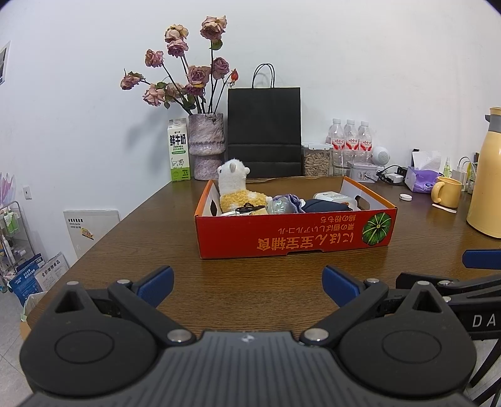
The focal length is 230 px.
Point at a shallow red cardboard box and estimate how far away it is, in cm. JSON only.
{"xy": [294, 233], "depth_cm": 33.8}
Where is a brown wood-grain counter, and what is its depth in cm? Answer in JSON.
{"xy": [131, 250], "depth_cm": 37.6}
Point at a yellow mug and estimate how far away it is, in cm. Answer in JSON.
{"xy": [446, 191], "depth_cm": 52.0}
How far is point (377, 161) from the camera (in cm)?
82.5
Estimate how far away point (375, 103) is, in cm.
79.4
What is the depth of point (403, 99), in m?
0.77
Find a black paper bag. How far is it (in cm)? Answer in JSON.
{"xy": [264, 131], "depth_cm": 76.9}
